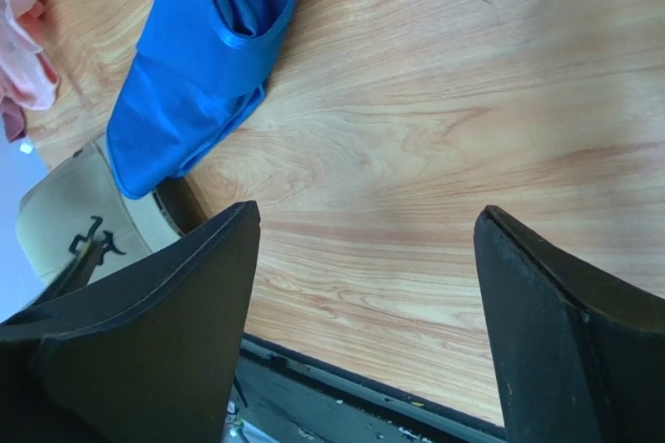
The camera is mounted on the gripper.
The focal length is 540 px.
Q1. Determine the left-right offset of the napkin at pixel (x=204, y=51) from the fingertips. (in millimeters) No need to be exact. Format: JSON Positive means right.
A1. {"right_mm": -80}

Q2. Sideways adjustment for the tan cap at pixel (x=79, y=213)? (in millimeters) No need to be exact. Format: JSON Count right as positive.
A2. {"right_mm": -260}

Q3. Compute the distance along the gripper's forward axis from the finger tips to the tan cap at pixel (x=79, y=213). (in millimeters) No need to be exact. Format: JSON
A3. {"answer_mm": 179}

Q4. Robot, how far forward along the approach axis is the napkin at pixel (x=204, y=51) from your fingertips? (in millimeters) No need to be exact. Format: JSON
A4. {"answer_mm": 124}

